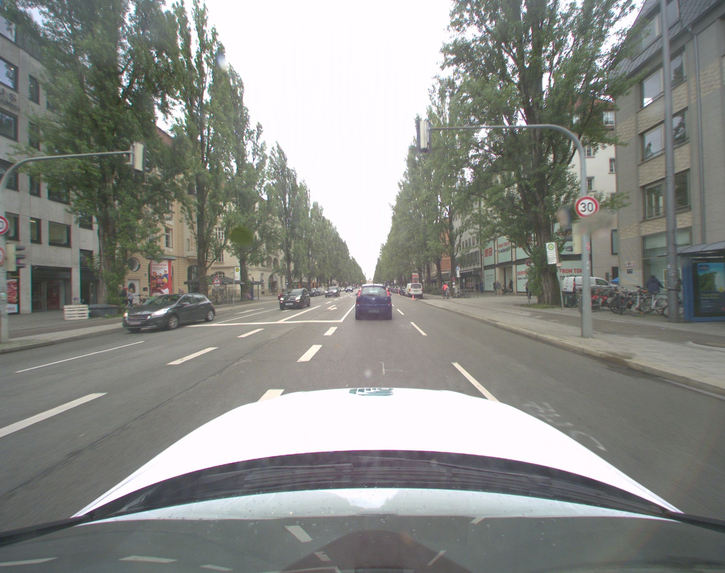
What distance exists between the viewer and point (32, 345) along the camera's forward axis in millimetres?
8182

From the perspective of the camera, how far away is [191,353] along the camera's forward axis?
6520 millimetres

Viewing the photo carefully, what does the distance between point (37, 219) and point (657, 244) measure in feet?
136

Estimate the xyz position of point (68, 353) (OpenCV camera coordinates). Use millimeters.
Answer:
(-7892, 1789, 7152)

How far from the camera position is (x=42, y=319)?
623 inches

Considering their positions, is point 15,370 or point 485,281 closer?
point 15,370

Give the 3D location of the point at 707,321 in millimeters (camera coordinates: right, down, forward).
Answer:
(11452, 1210, 9138)

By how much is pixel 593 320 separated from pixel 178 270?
39231 millimetres

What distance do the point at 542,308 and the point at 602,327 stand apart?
6.33 metres

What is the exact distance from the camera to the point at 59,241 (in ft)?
70.9

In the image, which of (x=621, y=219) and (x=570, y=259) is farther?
(x=570, y=259)

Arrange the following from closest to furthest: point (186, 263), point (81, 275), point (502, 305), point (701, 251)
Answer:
point (701, 251)
point (502, 305)
point (81, 275)
point (186, 263)

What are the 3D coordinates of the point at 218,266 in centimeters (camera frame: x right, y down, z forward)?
(-2621, -313, 4763)

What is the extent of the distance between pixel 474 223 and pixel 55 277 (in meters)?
33.0

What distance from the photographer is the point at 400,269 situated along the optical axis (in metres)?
70.1

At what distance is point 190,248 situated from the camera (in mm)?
34751

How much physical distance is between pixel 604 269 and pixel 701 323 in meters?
22.3

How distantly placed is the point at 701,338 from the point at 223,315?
2088 centimetres

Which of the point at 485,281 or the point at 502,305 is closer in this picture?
the point at 502,305

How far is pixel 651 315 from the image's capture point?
11.0m

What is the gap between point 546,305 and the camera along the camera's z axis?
15.1m

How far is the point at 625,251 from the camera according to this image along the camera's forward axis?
1849 cm

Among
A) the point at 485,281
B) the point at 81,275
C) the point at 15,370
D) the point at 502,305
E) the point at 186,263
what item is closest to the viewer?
the point at 15,370
